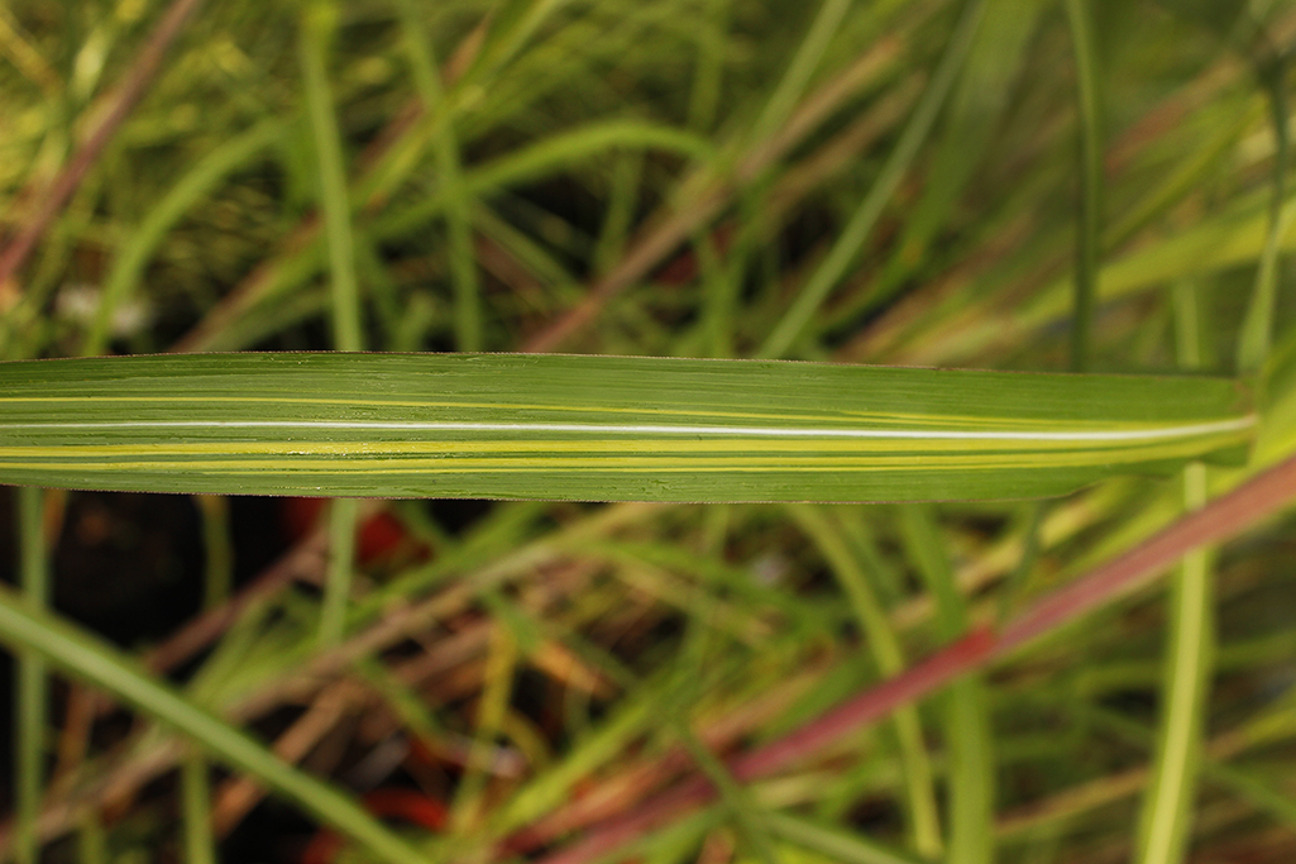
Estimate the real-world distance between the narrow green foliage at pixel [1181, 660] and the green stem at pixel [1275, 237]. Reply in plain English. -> Straight-line distance, the narrow green foliage at pixel [1181, 660] to the green stem at pixel [1275, 237]: 2.5 inches.
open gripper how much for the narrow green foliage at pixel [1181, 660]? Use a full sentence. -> Measured across, the narrow green foliage at pixel [1181, 660] comes to 0.3 inches.
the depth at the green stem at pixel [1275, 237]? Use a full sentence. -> The green stem at pixel [1275, 237] appears at a camera distance of 4.3 inches.
